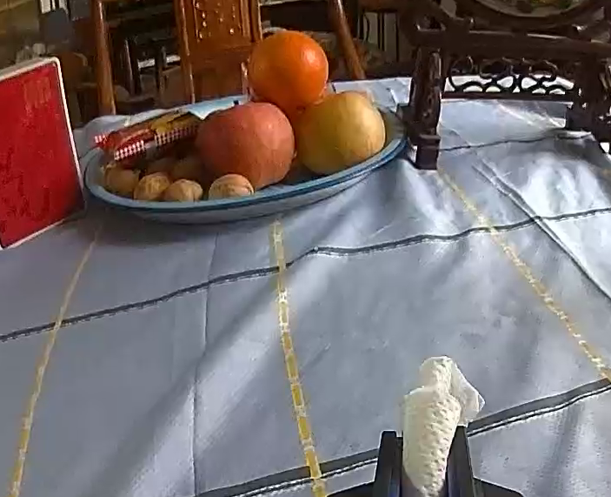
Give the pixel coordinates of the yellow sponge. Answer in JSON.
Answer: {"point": null}
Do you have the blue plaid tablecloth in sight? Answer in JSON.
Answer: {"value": true}
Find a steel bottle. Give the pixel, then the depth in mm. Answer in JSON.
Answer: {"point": null, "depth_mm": null}
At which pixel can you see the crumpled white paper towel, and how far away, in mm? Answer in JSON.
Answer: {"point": [437, 443], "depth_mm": 105}
